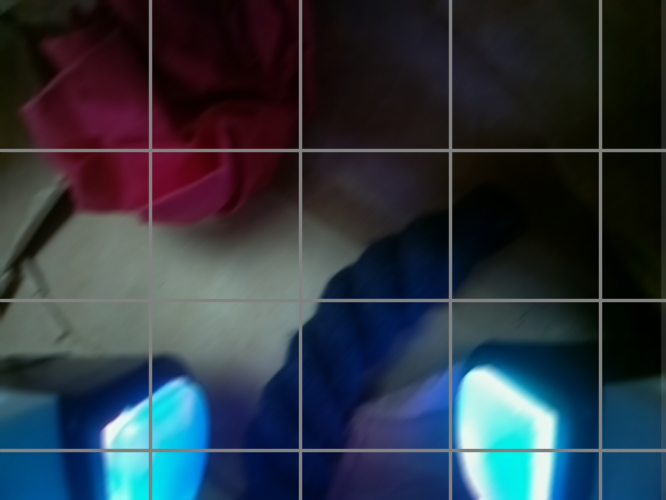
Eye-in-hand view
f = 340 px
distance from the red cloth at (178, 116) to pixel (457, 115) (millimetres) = 64
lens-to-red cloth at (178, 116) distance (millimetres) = 57
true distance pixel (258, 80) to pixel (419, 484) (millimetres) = 95
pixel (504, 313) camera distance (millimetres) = 78
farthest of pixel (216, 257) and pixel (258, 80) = pixel (216, 257)
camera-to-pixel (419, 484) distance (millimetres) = 76
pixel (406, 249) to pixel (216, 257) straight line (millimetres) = 47
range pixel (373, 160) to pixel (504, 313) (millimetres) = 47
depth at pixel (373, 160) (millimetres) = 85
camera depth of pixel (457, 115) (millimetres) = 83
